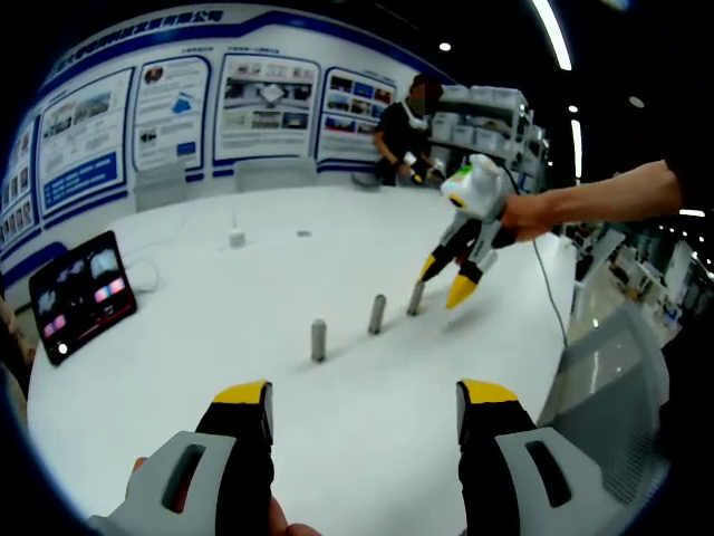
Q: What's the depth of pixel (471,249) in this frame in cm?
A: Looks like 29.8 cm.
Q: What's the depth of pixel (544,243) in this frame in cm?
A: Looks like 93.4 cm.
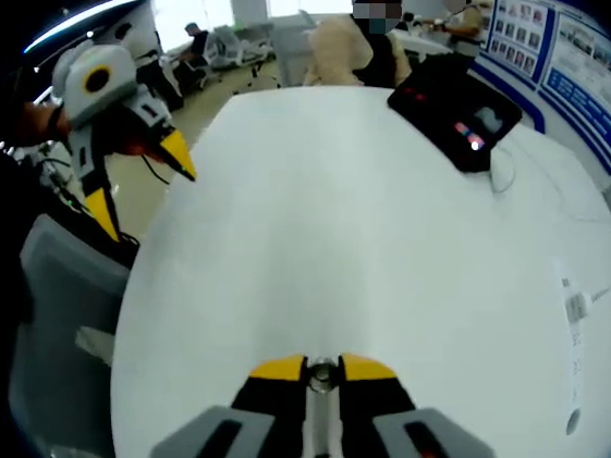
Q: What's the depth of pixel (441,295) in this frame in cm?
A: Looks like 18.0 cm.
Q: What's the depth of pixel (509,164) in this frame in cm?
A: Looks like 28.0 cm.
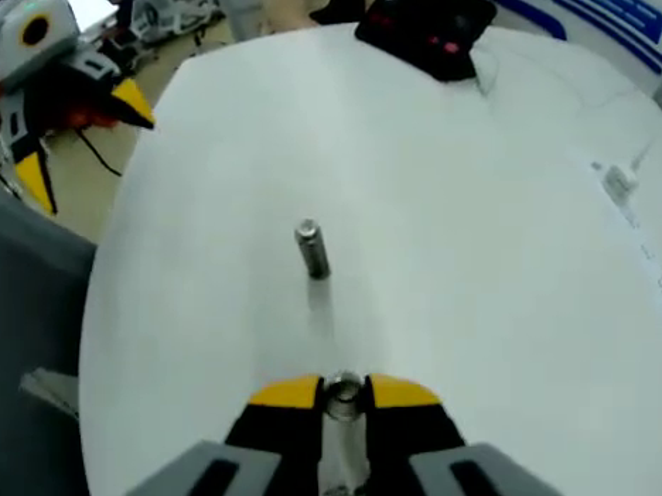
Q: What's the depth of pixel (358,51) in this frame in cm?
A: Looks like 40.3 cm.
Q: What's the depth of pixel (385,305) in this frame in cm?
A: Looks like 19.9 cm.
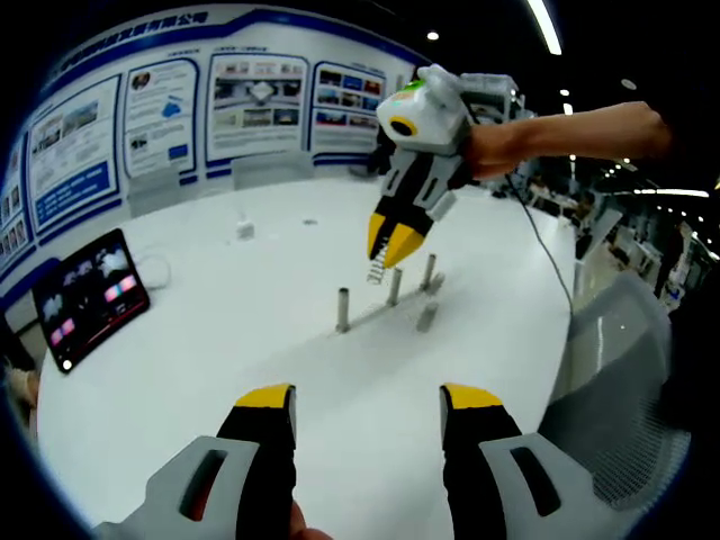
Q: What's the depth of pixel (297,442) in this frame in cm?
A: Looks like 15.9 cm.
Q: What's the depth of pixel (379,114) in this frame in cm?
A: Looks like 18.4 cm.
